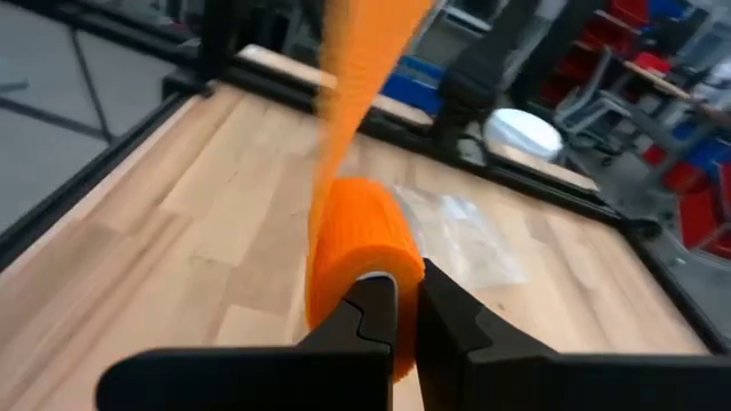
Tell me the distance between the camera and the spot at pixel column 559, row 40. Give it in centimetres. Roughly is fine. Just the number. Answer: 378
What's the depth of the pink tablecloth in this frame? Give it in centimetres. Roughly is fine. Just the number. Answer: No pink tablecloth visible.
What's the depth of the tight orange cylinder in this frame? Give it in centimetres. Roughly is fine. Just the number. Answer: 9
